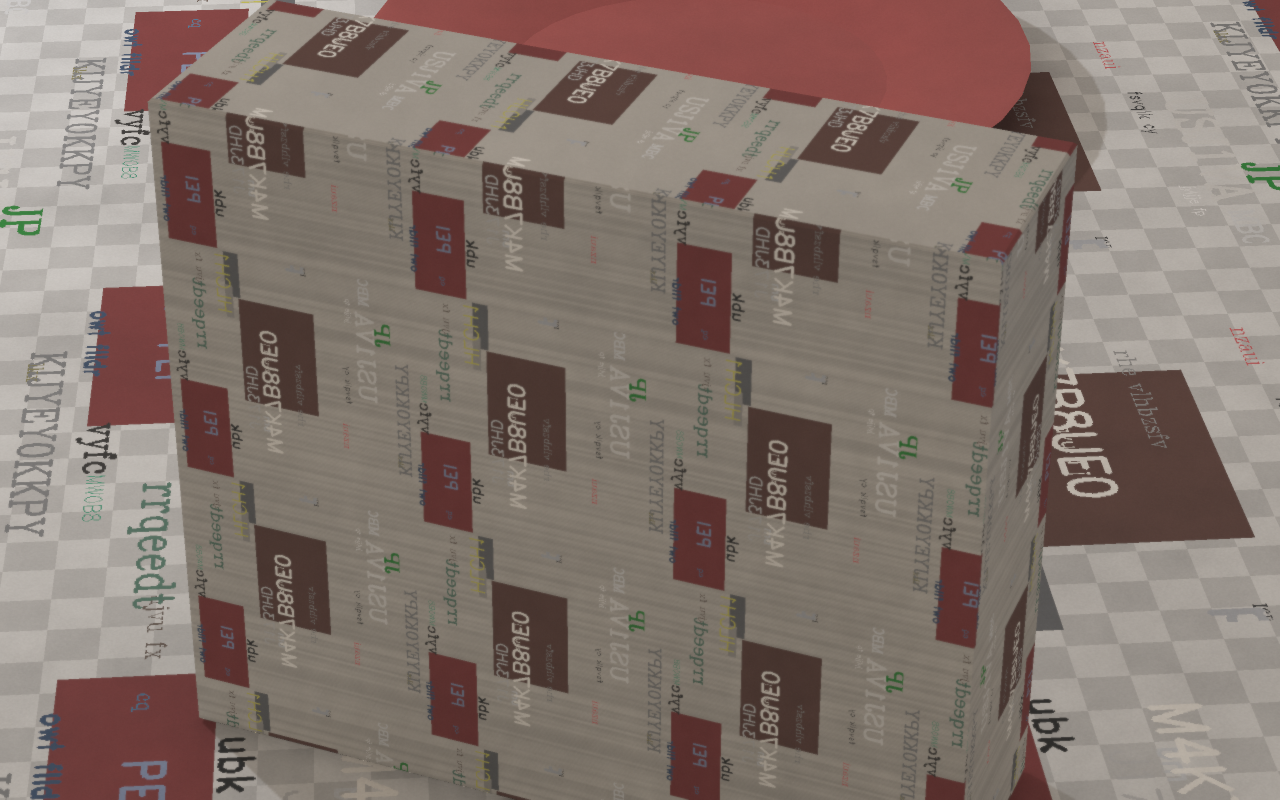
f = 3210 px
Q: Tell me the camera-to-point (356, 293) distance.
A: 74.9cm
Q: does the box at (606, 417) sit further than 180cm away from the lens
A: no
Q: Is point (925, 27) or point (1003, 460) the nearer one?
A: point (1003, 460)
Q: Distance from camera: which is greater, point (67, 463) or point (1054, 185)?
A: point (67, 463)
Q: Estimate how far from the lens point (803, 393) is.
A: 71.6cm
